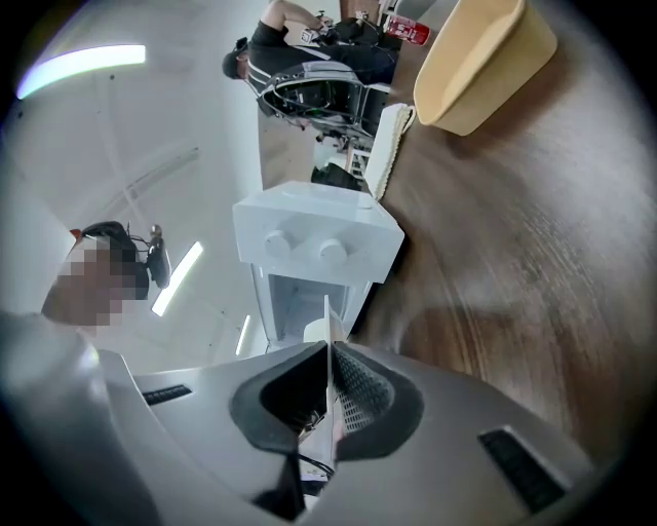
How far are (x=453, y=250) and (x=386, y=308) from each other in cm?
16.5

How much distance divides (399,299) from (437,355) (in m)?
0.110

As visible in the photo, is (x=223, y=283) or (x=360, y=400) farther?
(x=223, y=283)

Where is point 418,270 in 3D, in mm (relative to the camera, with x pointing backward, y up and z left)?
(-196, -5, -118)

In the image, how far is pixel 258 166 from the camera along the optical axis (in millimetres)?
1956

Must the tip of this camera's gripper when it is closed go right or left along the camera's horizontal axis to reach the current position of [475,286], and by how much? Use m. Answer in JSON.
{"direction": "right", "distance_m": 0.132}

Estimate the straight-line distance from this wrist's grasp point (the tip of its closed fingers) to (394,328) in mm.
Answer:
170

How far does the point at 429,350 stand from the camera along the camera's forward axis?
144mm

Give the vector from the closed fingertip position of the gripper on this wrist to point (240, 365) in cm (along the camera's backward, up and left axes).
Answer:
(4.2, 0.3, 3.9)

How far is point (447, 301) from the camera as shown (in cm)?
13.7

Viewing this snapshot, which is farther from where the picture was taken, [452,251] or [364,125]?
[364,125]

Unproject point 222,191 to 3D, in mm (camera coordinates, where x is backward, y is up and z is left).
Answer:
(-2163, 1289, 1859)

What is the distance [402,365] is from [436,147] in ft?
0.859

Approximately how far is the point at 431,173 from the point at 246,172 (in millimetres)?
2673

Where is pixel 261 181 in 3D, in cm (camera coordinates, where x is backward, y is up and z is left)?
(-214.3, 136.0, 111.1)

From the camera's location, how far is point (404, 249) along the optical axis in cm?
23.8

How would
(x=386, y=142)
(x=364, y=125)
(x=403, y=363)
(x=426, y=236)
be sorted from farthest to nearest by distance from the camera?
1. (x=364, y=125)
2. (x=386, y=142)
3. (x=426, y=236)
4. (x=403, y=363)

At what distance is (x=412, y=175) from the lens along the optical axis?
23.0cm

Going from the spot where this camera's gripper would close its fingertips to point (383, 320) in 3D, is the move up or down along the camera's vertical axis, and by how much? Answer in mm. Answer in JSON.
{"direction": "down", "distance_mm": 45}

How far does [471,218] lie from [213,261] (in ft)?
11.462

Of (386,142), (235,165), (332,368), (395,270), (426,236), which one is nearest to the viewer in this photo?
(332,368)

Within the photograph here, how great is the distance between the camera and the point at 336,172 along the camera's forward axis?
4.854 feet

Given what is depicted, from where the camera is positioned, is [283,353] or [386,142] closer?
[283,353]

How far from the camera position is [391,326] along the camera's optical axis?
24.1 centimetres

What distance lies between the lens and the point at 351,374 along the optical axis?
0.084 m

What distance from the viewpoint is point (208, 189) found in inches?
82.09

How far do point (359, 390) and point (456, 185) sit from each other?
0.212 m
